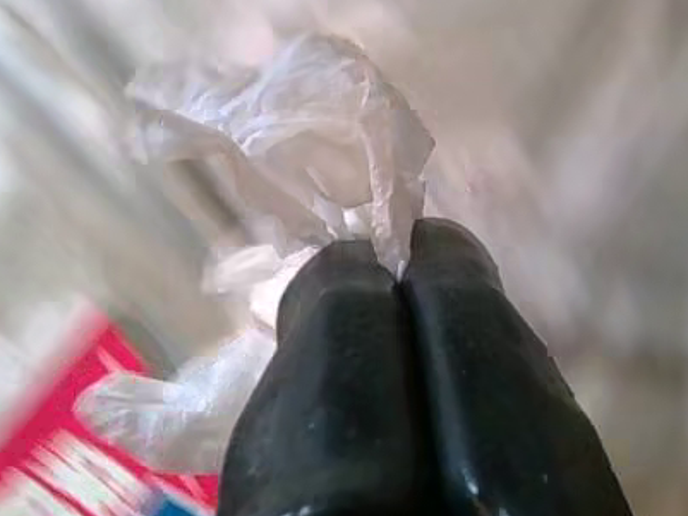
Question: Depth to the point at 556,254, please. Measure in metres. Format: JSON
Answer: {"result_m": 0.170}

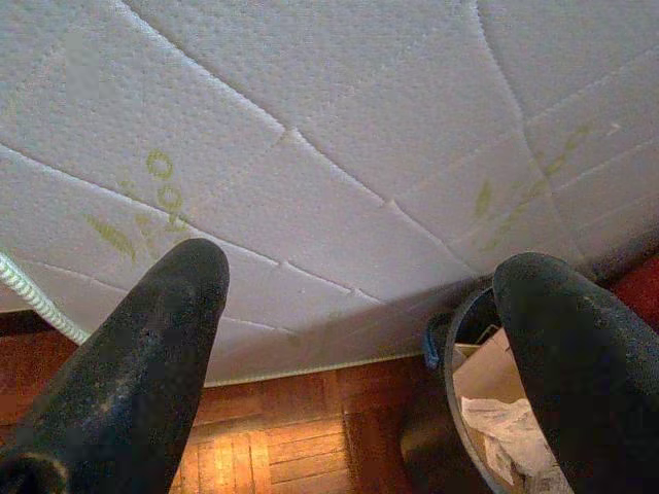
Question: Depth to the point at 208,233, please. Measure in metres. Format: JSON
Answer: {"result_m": 0.271}

